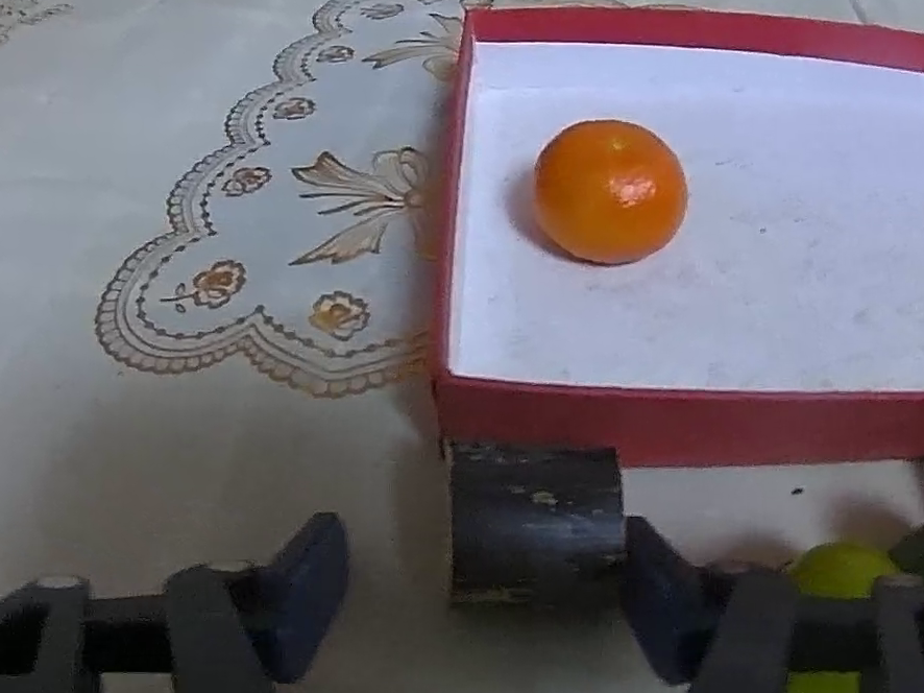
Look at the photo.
Operator: If something moved straight from the lens to each object at the same pace, which trip, to the dark cylindrical fruit chunk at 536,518 or the small orange at 611,192, would be quicker?
Robot: The dark cylindrical fruit chunk
Operator: Considering only the small orange at 611,192 and the dark cylindrical fruit chunk, is the dark cylindrical fruit chunk in the foreground or the background?
Robot: The foreground
Operator: Bucketing x into two bins where bin 0 is the left half, which does the small orange at 611,192 fall in, column 1 or column 0?
Robot: Column 1
